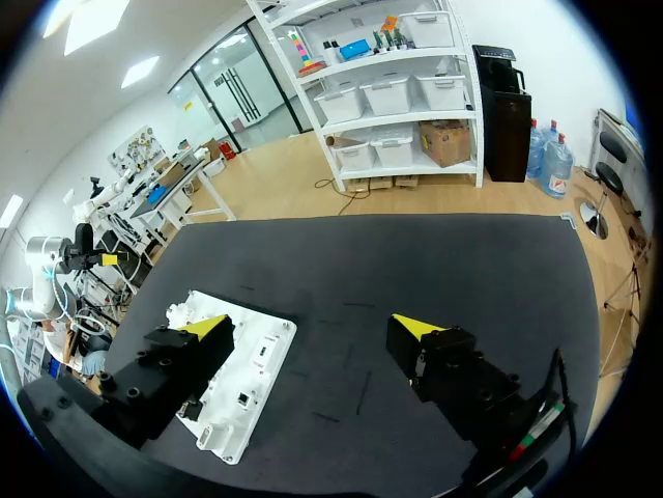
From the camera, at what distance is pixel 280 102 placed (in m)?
2.771

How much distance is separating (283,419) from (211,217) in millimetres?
2407

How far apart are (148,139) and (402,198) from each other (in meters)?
4.049

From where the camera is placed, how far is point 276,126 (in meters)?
3.099

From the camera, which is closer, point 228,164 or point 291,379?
point 291,379

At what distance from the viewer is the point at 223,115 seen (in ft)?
10.053

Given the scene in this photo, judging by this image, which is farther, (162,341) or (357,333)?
(357,333)

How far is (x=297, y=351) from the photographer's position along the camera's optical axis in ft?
0.917

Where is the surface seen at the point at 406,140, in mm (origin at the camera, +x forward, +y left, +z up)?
(1254, -570, 675)

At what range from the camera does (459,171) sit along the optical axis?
1204 mm

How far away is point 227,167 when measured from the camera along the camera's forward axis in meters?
3.309

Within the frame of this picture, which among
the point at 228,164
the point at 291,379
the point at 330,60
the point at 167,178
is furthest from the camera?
the point at 228,164

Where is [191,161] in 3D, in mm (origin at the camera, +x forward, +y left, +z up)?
(1772, 1260, 800)

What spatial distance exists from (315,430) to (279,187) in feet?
7.077

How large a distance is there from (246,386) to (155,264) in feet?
2.188

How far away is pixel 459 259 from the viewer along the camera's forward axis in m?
0.266

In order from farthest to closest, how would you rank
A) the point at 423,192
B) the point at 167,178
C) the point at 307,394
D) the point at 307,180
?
the point at 307,180
the point at 167,178
the point at 423,192
the point at 307,394

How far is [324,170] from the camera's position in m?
2.042

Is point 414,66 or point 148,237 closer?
point 414,66

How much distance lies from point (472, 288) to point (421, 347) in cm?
22.6

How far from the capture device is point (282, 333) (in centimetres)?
29.5

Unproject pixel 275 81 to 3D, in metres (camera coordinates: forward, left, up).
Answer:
(2.468, 0.643, 2.313)

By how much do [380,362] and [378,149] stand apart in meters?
1.442
